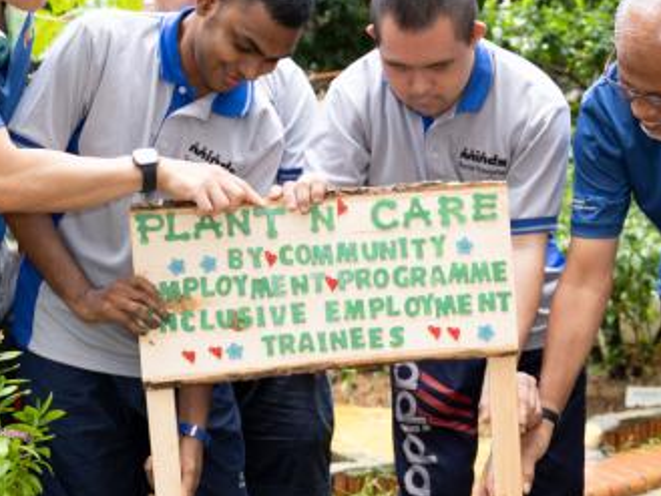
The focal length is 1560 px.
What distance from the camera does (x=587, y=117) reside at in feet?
12.2

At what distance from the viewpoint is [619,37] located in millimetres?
3331

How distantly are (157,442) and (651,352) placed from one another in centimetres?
611

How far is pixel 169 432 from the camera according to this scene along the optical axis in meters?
3.20

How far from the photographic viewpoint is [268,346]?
3247 millimetres

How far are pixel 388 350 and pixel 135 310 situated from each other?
0.53 meters

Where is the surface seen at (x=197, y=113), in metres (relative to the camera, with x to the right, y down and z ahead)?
(-0.29, -0.29, 3.40)

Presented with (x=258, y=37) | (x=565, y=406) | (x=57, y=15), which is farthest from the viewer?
(x=57, y=15)

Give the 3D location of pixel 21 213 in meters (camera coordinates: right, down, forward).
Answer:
(-0.65, -0.07, 3.25)

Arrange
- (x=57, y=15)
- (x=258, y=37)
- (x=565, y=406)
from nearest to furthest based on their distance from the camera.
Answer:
(x=258, y=37)
(x=565, y=406)
(x=57, y=15)

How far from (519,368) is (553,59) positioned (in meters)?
6.20

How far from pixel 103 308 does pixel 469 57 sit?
1006 millimetres

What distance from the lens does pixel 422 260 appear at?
129 inches

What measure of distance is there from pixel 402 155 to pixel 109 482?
1.05 m

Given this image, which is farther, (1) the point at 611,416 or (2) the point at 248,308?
(1) the point at 611,416

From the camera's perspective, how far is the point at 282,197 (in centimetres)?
329

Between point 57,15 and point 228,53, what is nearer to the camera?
point 228,53

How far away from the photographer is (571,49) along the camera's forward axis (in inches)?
383

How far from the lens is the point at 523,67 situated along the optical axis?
3771 mm

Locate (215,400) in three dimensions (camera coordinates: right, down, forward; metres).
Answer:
(-0.26, 0.35, 3.52)

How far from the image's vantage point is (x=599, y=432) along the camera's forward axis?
299 inches

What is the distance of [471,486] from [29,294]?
112cm
